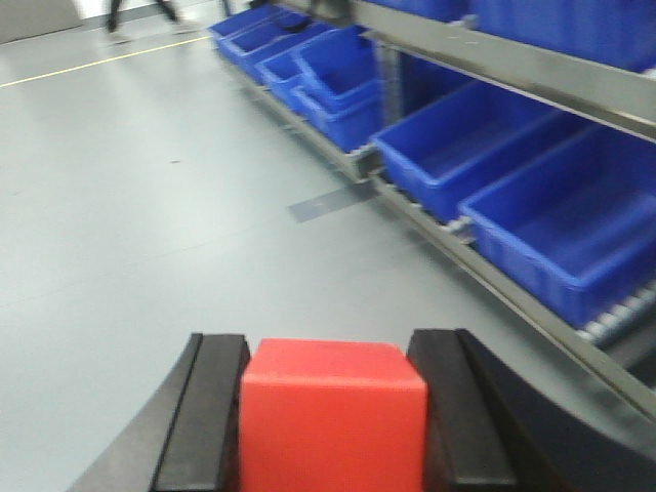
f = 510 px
1. i need the depth for the surface at (186, 128)
Answer in meters. Tell me briefly.
Approximately 2.7 m.
2. So how far away from us is the red block @ (333, 419) in this picture? Answer in meters. Answer in a sentence.
The camera is 0.1 m from the red block @ (333, 419).
3. the depth at the surface at (57, 240)? Answer in meters. Answer in a sentence.
The surface at (57, 240) sits about 2.3 m away.
